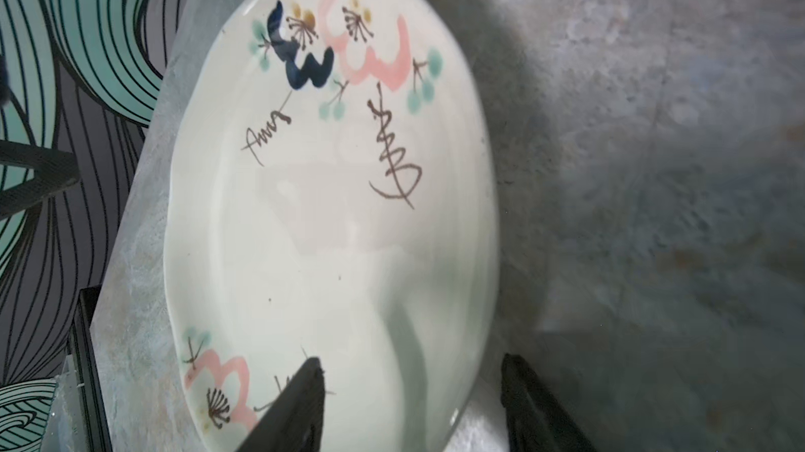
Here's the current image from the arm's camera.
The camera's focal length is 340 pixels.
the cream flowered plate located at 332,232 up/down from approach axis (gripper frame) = up 9 millimetres
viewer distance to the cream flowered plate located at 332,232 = 138 millimetres
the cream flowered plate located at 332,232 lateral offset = left 31 millimetres
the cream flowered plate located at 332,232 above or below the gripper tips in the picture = above
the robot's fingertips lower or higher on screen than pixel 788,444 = higher
